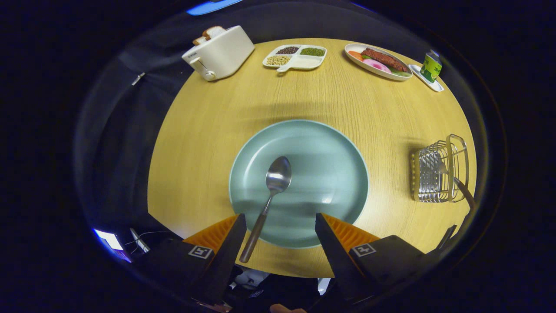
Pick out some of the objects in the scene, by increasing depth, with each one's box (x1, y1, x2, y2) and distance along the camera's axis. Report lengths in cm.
1. light green plate: [229, 120, 369, 248], 19.9 cm
2. metal spoon: [239, 156, 291, 263], 20.8 cm
3. white divided dish: [262, 44, 327, 73], 26.5 cm

